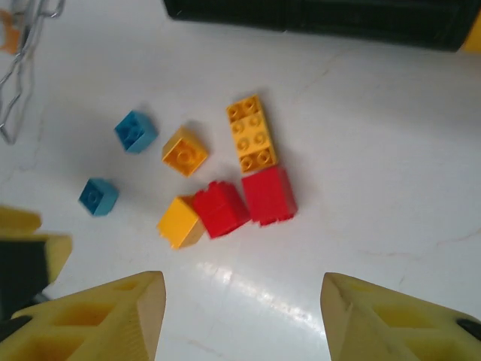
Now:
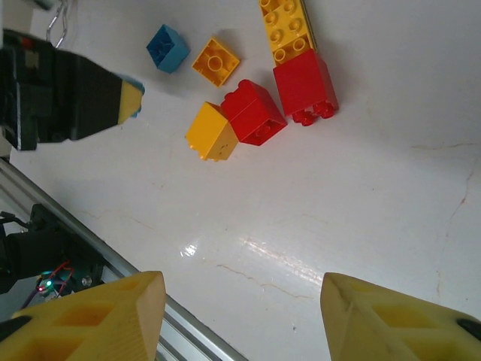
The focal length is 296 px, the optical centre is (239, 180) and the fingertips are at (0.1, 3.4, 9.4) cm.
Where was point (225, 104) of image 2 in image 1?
[196, 200]
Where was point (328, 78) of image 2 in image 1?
[288, 186]
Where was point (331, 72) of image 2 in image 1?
[290, 178]
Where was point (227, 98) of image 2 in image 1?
[198, 195]
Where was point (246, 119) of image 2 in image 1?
[216, 220]
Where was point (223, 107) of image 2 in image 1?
[194, 203]
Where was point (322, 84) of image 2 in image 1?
[284, 200]
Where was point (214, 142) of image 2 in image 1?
[186, 236]
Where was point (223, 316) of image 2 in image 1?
out of view
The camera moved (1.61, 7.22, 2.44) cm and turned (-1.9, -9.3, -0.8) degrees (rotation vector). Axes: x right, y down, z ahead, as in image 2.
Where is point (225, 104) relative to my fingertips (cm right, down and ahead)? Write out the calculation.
Match in image 1: (196, 200)
Lens distortion: small
Without the rotation = (196, 200) rotated by (1.9, 9.3, 0.8) degrees = (244, 190)
Disparity in y = 190 - 104 = 86 px
Pixels from centre = 190 - 180 = 10 px
Depth = (focal length * move down - pixels from centre * move ahead) / disparity = (296 * 7.22 - 10 * 2.44) / 86 = (2137.12 - 24.4) / 86 = 2112.72 / 86 = 24.6 cm
Right of the camera = (x - centre x) * depth / focal length = (225 - 239) * 24.6 / 296 = -1.2 cm
Down from the camera = (y - centre y) * depth / focal length = (104 - 180) * 24.6 / 296 = -6.3 cm
Offset = (right, down, depth) - fingertips = (-1.2, -6.3, 24.6) - (0.1, 3.4, 9.4) = (-1.3, -9.7, 15.2) cm
Is that point where the fingertips would close? no
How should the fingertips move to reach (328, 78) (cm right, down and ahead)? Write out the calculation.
Match in image 1: (288, 186)
Lens distortion: small
Without the rotation = (288, 186) rotated by (1.9, 9.3, 0.8) degrees = (339, 177)
Disparity in y = 177 - 78 = 99 px
Pixels from centre = 177 - 180 = -3 px
Depth = (focal length * move down - pixels from centre * move ahead) / disparity = (296 * 7.22 - (-3) * 2.44) / 99 = (2137.12 - (-7.32)) / 99 = 2144.44 / 99 = 21.7 cm
Right of the camera = (x - centre x) * depth / focal length = (328 - 239) * 21.7 / 296 = 6.5 cm
Down from the camera = (y - centre y) * depth / focal length = (78 - 180) * 21.7 / 296 = -7.5 cm
Offset = (right, down, depth) - fingertips = (6.5, -7.5, 21.7) - (0.1, 3.4, 9.4) = (6.4, -10.9, 12.3) cm
Is that point where the fingertips would close? no
